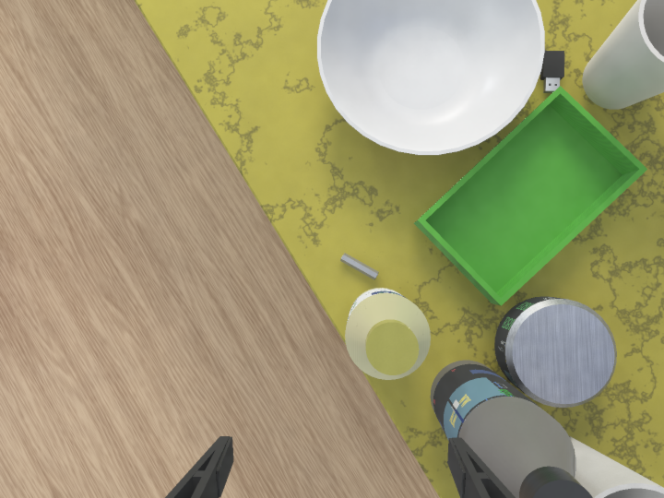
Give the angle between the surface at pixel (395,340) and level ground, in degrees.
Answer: 0°
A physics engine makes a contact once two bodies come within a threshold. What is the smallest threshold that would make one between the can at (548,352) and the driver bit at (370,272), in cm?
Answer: 11 cm
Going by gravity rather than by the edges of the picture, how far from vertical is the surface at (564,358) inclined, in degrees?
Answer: 90°
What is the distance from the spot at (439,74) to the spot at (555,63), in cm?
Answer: 10 cm
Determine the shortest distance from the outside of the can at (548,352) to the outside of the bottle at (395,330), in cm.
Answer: 7 cm
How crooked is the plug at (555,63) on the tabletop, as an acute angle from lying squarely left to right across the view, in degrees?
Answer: 86°
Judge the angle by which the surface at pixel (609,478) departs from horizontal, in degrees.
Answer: 83°
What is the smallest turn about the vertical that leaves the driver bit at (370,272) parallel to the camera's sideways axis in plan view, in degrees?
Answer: 30°
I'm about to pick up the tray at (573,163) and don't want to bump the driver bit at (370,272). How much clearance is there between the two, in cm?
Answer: 5 cm
